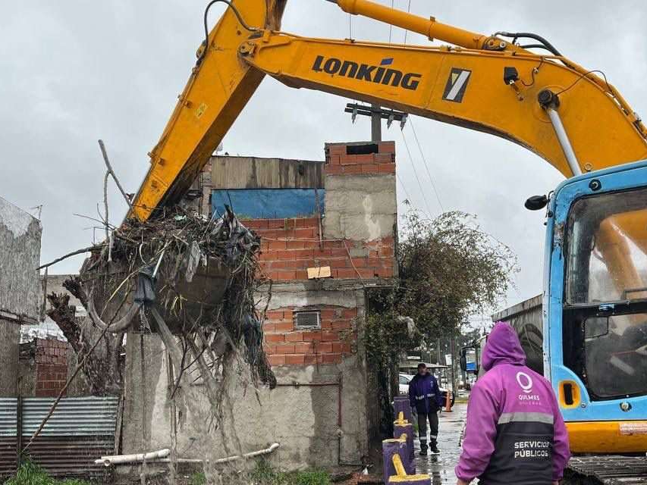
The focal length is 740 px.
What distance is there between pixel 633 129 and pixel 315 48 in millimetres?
3299

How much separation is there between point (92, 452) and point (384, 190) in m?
5.23

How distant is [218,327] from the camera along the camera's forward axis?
6.72m

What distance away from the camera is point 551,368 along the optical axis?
4.72 metres

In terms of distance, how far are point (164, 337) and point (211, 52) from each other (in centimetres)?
362

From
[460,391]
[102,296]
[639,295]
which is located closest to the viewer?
[639,295]

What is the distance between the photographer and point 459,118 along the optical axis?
6.92 meters

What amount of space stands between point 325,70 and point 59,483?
5907 millimetres

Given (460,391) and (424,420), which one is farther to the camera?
(460,391)

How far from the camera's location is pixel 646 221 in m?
4.57

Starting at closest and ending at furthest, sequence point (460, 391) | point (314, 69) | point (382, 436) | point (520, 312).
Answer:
point (314, 69) → point (520, 312) → point (382, 436) → point (460, 391)

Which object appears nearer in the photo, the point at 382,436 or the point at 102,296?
the point at 102,296

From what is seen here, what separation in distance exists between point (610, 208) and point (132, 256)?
3716 millimetres

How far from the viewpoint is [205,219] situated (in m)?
6.66

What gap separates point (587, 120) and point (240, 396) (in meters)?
5.86

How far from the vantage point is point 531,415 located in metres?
3.70

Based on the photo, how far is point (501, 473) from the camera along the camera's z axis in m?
3.68

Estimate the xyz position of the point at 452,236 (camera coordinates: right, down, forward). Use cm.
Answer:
(199, -9, 1140)

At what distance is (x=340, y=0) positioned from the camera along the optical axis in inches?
308

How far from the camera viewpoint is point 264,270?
33.8 feet

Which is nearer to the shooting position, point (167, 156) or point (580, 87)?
point (580, 87)

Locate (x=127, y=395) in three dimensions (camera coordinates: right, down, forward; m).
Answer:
(-2.57, 2.00, 9.87)

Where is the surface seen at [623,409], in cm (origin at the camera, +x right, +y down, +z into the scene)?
(184, 102, 447)
